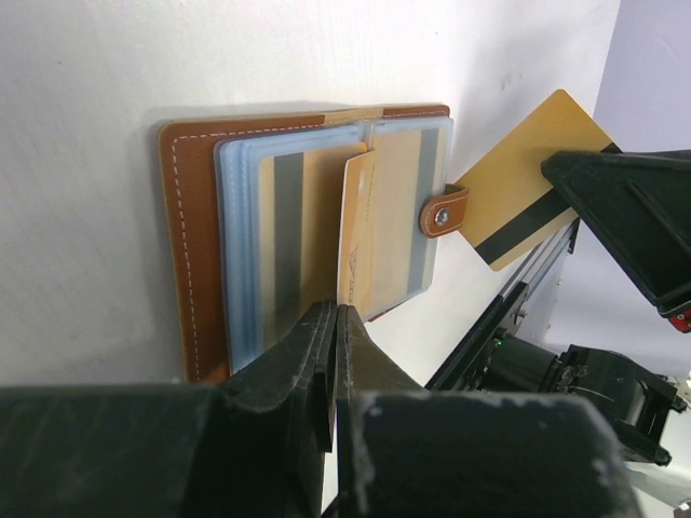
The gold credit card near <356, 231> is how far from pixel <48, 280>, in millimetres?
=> approximately 102 mm
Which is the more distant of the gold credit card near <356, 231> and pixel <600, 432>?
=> the gold credit card near <356, 231>
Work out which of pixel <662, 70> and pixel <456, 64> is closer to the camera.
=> pixel <456, 64>
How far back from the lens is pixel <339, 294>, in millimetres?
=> approximately 157 mm
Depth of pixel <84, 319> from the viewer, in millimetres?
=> approximately 108 mm
